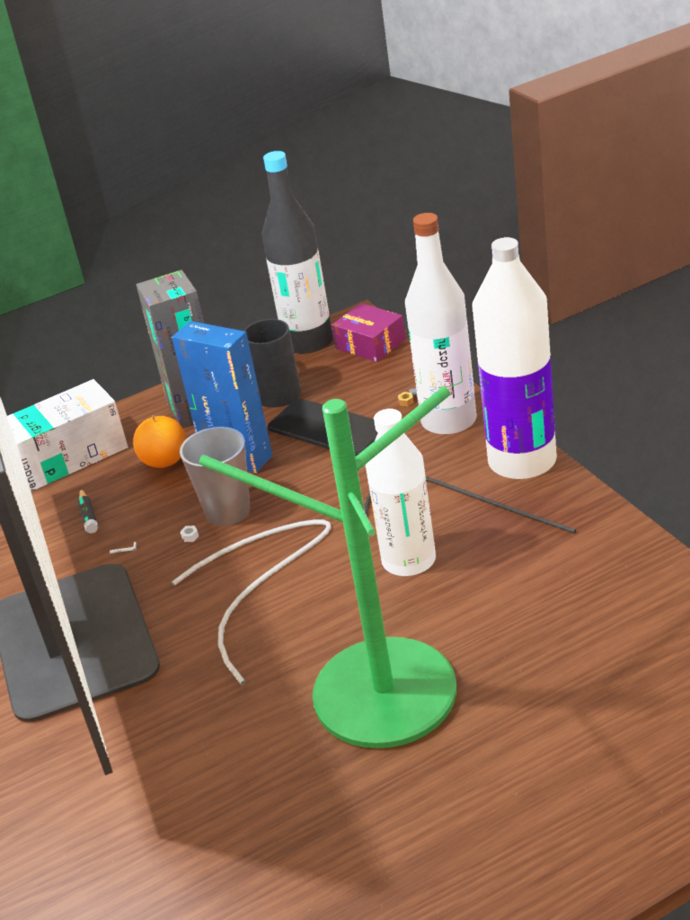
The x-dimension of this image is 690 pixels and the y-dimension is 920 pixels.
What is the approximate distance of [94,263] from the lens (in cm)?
431.9

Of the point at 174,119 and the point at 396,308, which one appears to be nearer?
the point at 396,308

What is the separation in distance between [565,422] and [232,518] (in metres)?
1.692

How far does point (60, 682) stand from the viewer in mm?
1571

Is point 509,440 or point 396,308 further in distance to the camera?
point 396,308

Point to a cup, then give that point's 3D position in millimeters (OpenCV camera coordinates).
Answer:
[211, 485], at (-165, 32, 1724)

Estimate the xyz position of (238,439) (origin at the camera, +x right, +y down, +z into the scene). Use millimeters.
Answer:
(-134, -25, 1754)

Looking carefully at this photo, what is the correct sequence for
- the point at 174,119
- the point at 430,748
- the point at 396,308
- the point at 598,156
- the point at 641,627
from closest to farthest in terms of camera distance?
the point at 430,748, the point at 641,627, the point at 598,156, the point at 396,308, the point at 174,119

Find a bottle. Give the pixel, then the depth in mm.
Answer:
(439,334), 1772 mm

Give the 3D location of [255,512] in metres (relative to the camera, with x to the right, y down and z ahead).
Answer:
(-0.114, 0.067, 1.786)

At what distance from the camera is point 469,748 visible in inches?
56.00

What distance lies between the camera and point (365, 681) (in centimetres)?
150.0

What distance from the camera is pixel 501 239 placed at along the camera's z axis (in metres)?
1.626

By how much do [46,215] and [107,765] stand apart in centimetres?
295.3

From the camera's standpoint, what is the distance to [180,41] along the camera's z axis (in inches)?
177.48

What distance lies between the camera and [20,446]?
185.0 centimetres

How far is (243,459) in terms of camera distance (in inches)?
68.20

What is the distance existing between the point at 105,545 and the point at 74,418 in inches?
7.98

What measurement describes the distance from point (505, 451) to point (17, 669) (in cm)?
64.5
